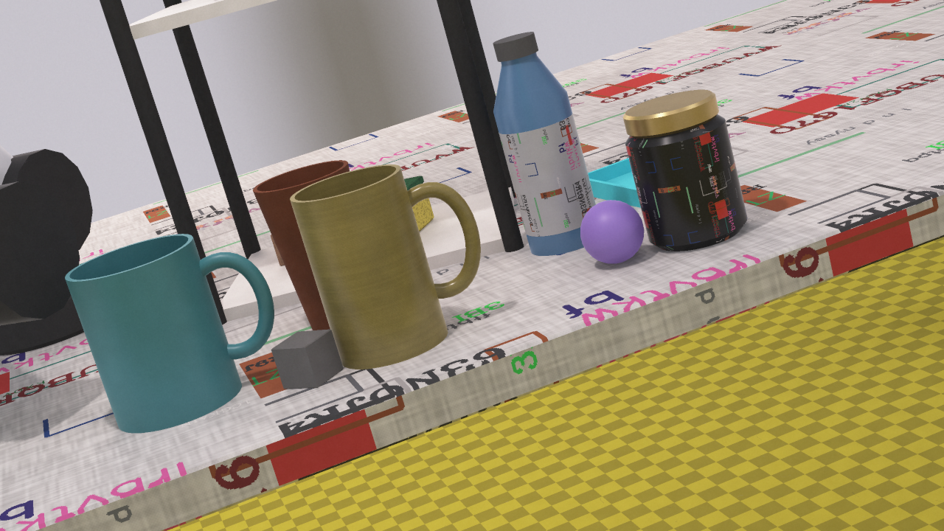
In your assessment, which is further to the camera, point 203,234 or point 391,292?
point 203,234

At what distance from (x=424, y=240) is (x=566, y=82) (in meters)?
0.667

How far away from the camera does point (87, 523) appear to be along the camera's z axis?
2.633 feet

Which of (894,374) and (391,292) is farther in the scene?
(894,374)

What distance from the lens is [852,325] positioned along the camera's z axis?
297.3 centimetres

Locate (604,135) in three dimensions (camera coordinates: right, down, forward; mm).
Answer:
(128, -126, 1394)

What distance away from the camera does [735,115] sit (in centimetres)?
132.1

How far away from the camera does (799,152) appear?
3.709 feet

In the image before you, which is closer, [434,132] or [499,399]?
[499,399]

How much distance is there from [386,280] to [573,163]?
0.203 metres

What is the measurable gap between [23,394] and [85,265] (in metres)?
0.182

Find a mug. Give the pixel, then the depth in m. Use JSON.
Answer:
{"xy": [379, 263], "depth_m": 0.882}

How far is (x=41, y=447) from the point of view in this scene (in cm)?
92.8

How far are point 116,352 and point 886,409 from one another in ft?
6.324

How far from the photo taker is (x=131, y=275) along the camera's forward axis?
871 millimetres

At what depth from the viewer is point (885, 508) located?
222.0 centimetres

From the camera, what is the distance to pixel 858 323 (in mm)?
2975

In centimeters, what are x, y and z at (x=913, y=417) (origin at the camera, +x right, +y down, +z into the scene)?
(76.2, 26.2, 249.5)

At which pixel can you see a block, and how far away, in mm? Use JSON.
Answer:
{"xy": [307, 359], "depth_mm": 888}
